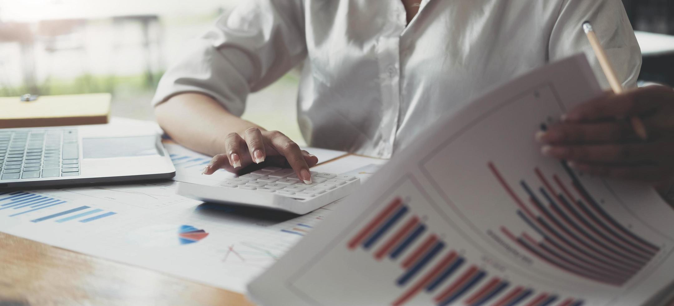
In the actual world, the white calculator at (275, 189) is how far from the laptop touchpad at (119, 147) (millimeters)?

I get 270 millimeters.

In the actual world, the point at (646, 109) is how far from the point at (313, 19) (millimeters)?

I get 596 millimeters.

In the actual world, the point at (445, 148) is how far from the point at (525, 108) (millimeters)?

I get 62 millimeters.

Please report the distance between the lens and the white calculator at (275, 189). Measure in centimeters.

Roughly 72.6 centimeters from the viewpoint.

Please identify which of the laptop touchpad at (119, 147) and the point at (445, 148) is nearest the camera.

The point at (445, 148).

